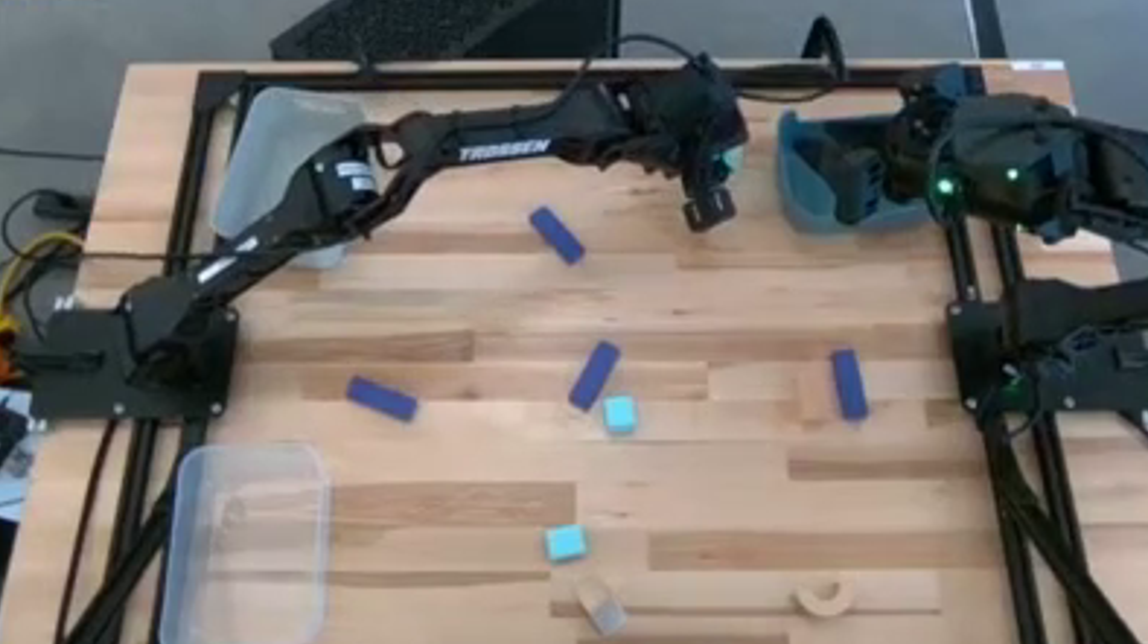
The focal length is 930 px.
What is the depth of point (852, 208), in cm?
70.5
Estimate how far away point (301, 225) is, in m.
0.84
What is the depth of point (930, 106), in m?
0.69
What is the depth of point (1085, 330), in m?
0.88
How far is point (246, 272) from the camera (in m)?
0.87
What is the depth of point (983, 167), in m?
0.64
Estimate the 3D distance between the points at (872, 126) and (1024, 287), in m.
0.26
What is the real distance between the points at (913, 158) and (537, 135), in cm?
33.1
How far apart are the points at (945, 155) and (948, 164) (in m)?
0.008
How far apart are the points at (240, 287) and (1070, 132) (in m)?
0.72
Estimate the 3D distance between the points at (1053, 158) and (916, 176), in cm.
11.6
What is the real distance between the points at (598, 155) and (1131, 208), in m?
0.45
